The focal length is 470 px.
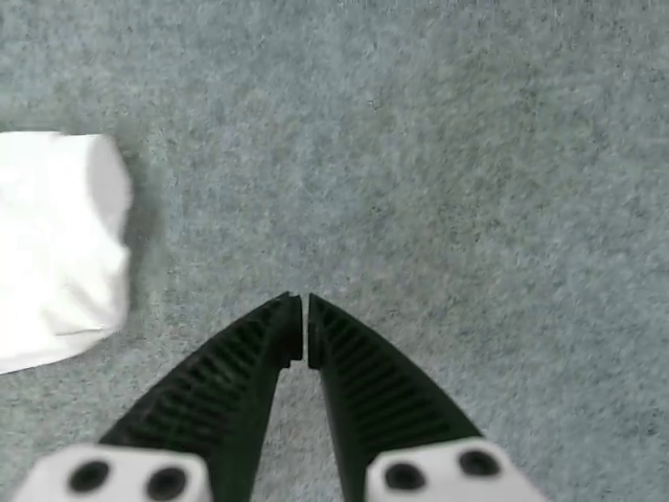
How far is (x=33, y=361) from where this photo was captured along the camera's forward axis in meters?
0.242

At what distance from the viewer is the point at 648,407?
275mm

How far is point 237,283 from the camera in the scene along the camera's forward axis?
0.789 feet

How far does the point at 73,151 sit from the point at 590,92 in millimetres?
245

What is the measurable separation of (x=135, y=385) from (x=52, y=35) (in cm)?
17.2

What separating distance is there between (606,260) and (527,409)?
3.66 inches

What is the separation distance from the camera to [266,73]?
0.713 ft

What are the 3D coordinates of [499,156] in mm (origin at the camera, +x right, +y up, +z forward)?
(84, 44, 235)

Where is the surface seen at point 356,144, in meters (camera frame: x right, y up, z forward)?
(0.014, 0.048, 0.229)

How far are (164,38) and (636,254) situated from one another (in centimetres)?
25.7

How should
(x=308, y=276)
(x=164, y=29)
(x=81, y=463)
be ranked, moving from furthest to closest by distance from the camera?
(x=308, y=276)
(x=164, y=29)
(x=81, y=463)

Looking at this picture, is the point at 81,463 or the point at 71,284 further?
the point at 71,284

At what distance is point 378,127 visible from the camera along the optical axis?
0.228 m

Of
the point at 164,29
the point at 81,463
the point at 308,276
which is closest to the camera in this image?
the point at 81,463

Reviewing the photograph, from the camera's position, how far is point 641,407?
0.274 m

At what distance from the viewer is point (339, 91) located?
0.222 metres

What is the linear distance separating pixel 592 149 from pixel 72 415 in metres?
0.300

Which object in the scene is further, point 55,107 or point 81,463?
point 55,107

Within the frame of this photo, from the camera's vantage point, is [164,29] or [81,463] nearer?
[81,463]

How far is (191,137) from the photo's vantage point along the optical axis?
22.1 centimetres

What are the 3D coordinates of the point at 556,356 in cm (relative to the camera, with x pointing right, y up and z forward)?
(12.5, -6.1, 26.3)

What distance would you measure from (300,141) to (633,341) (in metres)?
0.213

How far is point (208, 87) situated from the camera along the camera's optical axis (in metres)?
0.217
